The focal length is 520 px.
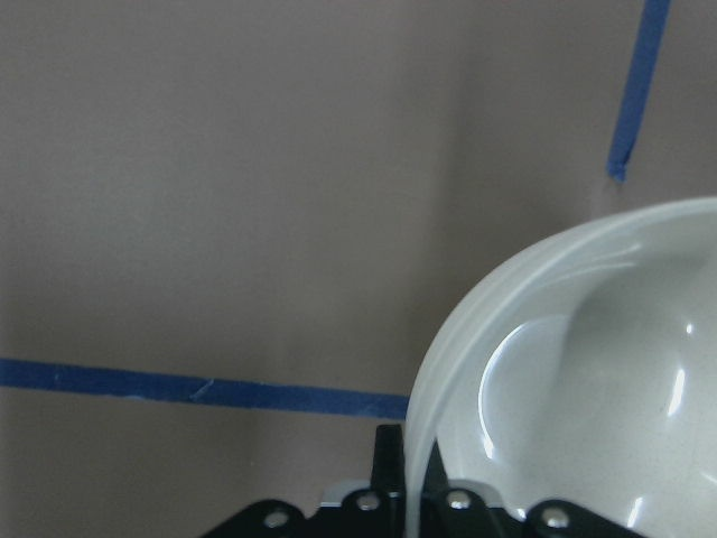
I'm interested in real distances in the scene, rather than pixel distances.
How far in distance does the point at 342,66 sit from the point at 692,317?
15.6cm

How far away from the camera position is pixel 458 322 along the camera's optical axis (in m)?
0.171

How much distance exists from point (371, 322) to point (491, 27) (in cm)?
11.8

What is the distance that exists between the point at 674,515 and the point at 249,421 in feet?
0.539

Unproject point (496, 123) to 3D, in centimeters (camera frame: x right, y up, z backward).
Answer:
(4.8, 5.4, -19.5)

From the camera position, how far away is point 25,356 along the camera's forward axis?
19.2 cm

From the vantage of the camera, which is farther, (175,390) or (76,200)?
(175,390)

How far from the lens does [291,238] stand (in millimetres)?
196

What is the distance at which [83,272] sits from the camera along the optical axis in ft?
0.618

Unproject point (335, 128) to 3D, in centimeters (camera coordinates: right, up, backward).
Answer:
(-1.2, 5.0, -18.9)

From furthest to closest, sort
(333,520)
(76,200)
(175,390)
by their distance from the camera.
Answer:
1. (175,390)
2. (76,200)
3. (333,520)

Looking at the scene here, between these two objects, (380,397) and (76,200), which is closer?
(76,200)

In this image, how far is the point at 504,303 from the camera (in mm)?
169

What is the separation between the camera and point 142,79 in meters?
0.177

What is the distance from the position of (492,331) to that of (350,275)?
0.057 m

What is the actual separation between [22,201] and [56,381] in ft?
0.221

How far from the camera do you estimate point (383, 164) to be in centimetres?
19.4

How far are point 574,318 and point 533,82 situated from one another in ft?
0.291

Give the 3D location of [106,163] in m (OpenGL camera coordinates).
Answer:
(-0.090, 0.036, -0.181)

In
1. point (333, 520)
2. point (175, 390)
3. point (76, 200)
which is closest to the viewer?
point (333, 520)

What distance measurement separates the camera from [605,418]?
198 millimetres

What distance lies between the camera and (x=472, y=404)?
19.3cm

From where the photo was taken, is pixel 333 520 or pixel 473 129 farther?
pixel 473 129
